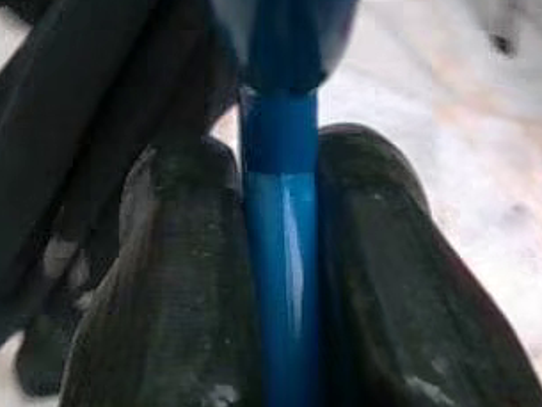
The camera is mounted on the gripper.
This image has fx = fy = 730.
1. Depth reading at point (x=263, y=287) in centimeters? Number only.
7.4
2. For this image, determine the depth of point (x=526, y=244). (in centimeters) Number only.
109.9
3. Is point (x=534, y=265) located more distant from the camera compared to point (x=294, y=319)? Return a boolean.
true
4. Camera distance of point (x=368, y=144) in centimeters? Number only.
8.5
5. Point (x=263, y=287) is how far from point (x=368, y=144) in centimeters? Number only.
2.2
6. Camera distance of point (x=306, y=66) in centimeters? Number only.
7.0
